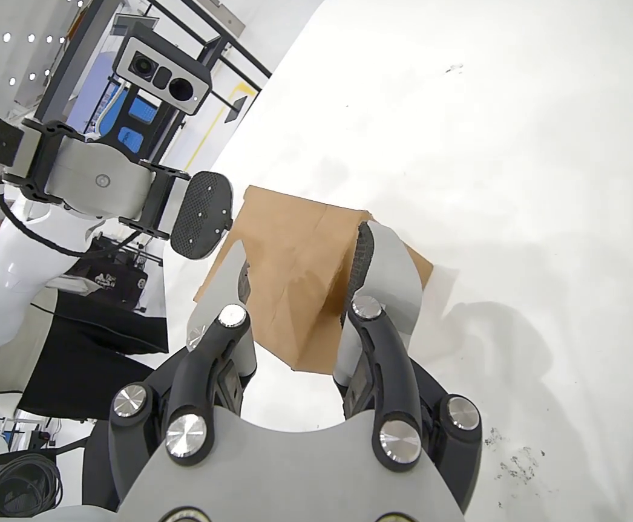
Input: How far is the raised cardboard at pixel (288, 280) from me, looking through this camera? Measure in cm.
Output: By my estimate, the raised cardboard at pixel (288, 280) is 14.0 centimetres from the camera.
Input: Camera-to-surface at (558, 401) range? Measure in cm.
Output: The camera sees the surface at (558, 401) at a depth of 12.5 centimetres.
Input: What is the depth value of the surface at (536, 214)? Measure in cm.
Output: The camera is separated from the surface at (536, 214) by 15.3 centimetres.
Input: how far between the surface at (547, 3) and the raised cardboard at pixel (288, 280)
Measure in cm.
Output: The actual distance between the surface at (547, 3) and the raised cardboard at pixel (288, 280) is close to 26.3 centimetres.
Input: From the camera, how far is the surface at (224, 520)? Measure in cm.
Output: The surface at (224, 520) sits 4.9 centimetres from the camera.
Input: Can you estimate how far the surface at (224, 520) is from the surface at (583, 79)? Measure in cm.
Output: The distance from the surface at (583, 79) to the surface at (224, 520) is 24.8 centimetres.
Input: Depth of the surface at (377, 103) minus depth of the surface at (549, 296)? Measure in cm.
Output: Along the optical axis, the surface at (377, 103) is offset behind the surface at (549, 296) by 13.5 centimetres.
